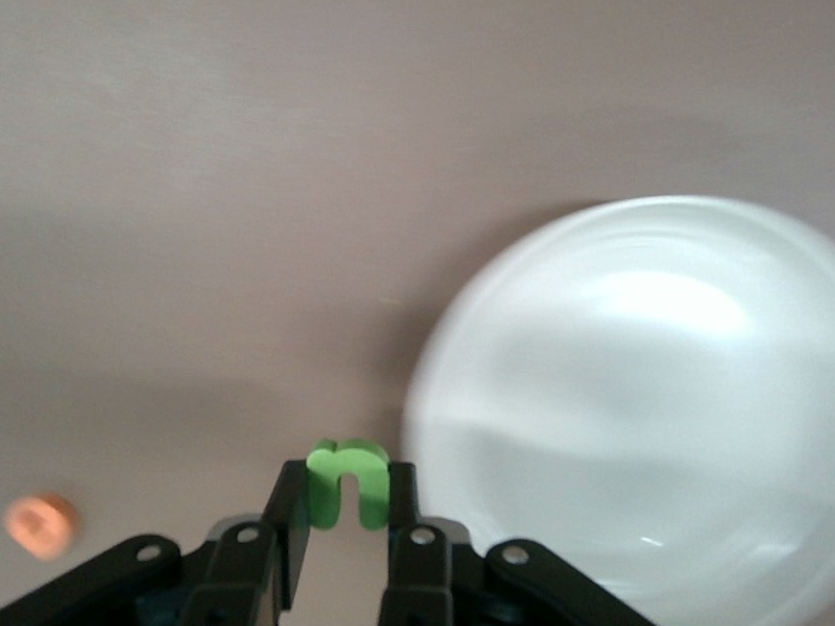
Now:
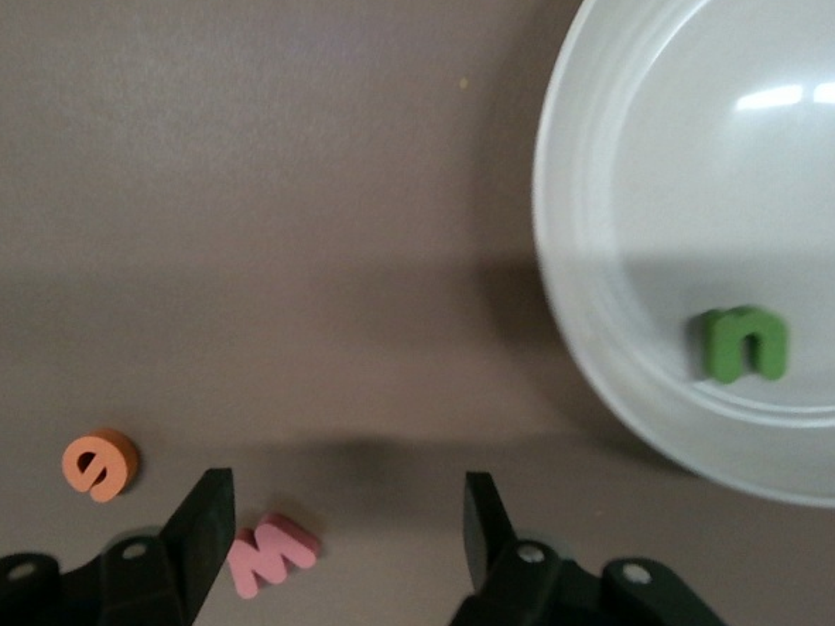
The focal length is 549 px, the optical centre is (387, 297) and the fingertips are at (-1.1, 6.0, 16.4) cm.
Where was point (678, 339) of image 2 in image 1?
[496, 517]
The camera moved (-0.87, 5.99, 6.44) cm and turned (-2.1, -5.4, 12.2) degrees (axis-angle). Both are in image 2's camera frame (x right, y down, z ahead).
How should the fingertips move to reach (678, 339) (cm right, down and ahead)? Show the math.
In image 1: (496, 517)
Lens distortion: small
Corrected for the turn = (496, 517) rotated by (2.1, 5.4, -12.2) degrees = (592, 466)
Parallax in y = 466 − 339 = 127 px
Pixels from centre = 466 − 297 = 169 px
Depth = (focal length × move down − pixels from centre × move ahead) / parallax = (549 × 5.99 − 169 × 6.44) / 127 = (3288.51 − 1088.36) / 127 = 2200.15 / 127 = 17.3 cm
Right of the camera = (x − centre x) × depth / focal length = (678 − 387) × 17.3 / 549 = 9.2 cm
Down from the camera = (y − centre y) × depth / focal length = (339 − 297) × 17.3 / 549 = 1.3 cm
From the fingertips = (right, down, depth) − fingertips = (9.2, 1.3, 17.3) − (-1.1, 6.0, 16.4) = (10.3, -4.7, 0.9) cm
Would closing now pinch that exact spot? no
